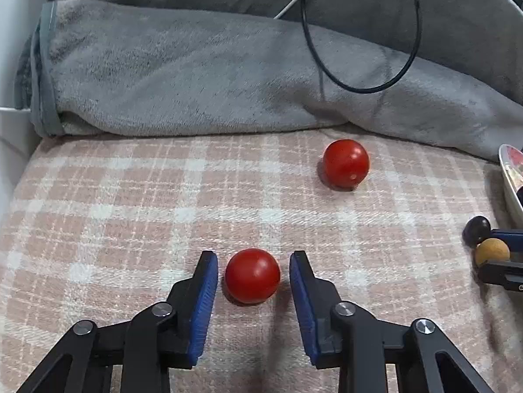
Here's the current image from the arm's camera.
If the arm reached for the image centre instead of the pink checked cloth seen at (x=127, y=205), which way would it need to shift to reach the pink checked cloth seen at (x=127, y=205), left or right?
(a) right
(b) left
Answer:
(b)
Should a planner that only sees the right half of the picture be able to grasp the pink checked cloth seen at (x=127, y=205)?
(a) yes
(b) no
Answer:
(b)
